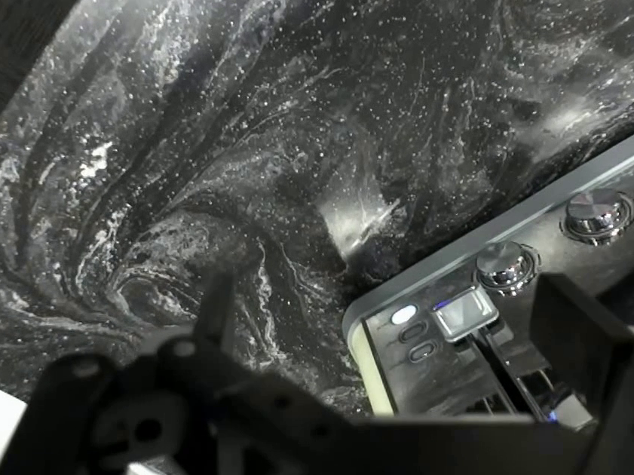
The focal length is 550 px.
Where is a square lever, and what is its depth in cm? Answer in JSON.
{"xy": [464, 314], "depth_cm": 29.9}
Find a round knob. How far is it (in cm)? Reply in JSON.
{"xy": [504, 264], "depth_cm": 31.3}
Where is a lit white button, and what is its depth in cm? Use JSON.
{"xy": [404, 314], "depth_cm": 34.8}
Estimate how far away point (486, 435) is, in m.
0.092
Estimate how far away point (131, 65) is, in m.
0.304
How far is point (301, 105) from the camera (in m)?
0.323
